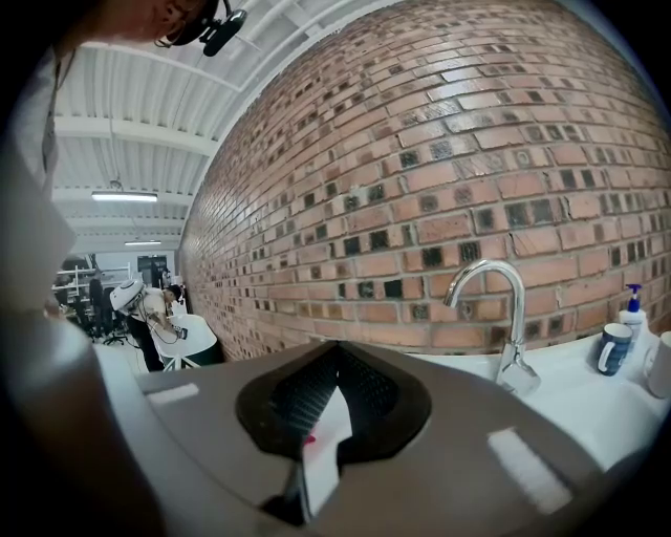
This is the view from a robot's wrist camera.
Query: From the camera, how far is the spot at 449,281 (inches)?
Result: 11.7 in.
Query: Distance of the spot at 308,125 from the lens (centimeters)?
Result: 49.3 cm.
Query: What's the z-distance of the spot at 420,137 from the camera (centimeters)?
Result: 29.7 cm.
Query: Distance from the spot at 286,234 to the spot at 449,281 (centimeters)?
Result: 53.6 cm.
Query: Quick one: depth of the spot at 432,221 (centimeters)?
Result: 30.9 cm.
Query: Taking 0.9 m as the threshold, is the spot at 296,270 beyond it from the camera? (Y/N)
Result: N.
